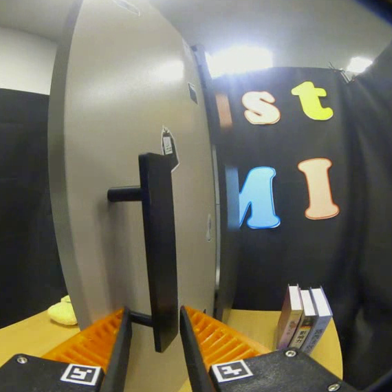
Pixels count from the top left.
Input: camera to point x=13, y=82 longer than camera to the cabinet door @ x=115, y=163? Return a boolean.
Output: True
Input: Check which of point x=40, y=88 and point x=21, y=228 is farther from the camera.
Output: point x=40, y=88
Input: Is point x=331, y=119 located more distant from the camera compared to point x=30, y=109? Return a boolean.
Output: False
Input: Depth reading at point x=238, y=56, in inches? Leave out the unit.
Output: 41.6
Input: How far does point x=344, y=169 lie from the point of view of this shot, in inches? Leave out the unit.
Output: 33.5
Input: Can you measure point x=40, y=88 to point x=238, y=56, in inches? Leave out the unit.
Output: 52.1
